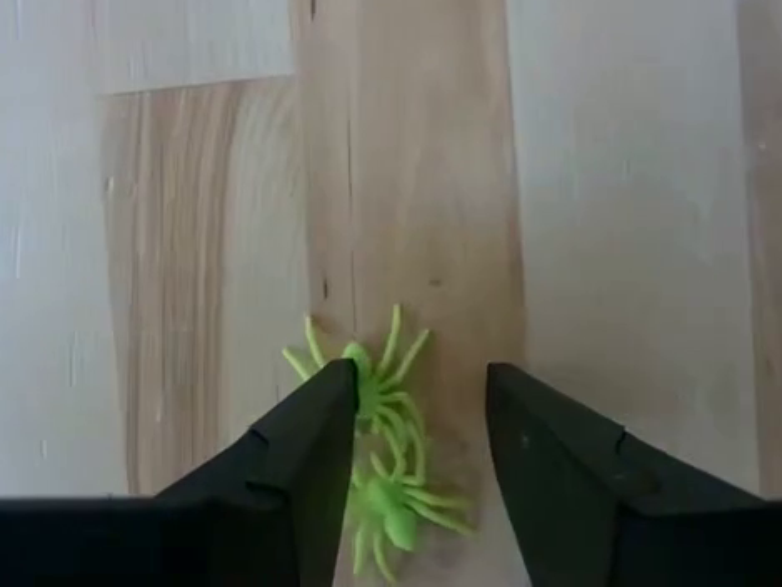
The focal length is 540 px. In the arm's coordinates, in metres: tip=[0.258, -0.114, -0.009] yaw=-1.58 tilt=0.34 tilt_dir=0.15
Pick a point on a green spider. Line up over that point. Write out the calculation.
Green spider: at (391, 501)
Going straight down, the gripper lands at: (421, 385)
Gap right in the picture: about -0.007 m
Gap up in the picture: about -0.024 m
Picture right, in the arm's axes = (cos(yaw), sin(yaw)) = (cos(-1.58), sin(-1.58)) = (-0.009, -1.000)
Picture up, in the arm's axes = (-sin(yaw), cos(yaw)) = (1.000, -0.009)
Move = gap right * picture right + gap up * picture up = -0.007 * (-0.009, -1.000) + (-0.024) * (1.000, -0.009) = (-0.024, 0.007) m
Goal = tip + move = (0.258, -0.114) + (-0.024, 0.007) = (0.234, -0.107) m
Length of the move = sqrt((-0.024)^2 + 0.007^2) = 0.025 m
Lined up before moving (within 0.02 m)? 0.025 >= 0.02, so no
